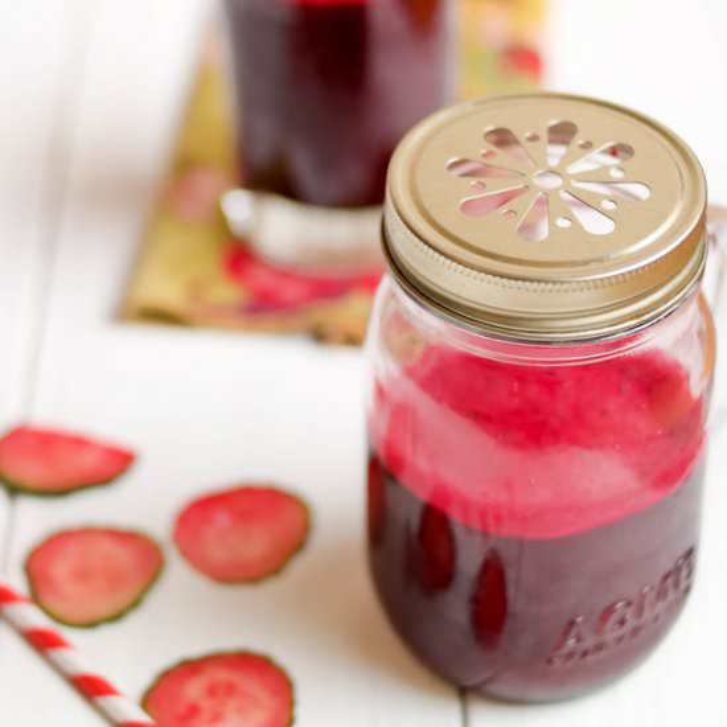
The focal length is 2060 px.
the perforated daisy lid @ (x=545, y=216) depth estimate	45.6 cm.
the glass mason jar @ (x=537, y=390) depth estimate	45.3 cm.
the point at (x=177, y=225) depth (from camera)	67.1 cm.
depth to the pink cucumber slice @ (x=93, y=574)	54.4 cm.
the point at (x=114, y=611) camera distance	53.5 cm.
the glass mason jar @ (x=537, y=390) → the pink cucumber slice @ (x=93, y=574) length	15.1 cm.
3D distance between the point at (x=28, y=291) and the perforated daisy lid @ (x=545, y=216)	23.5 cm.
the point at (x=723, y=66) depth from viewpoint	71.8 cm.
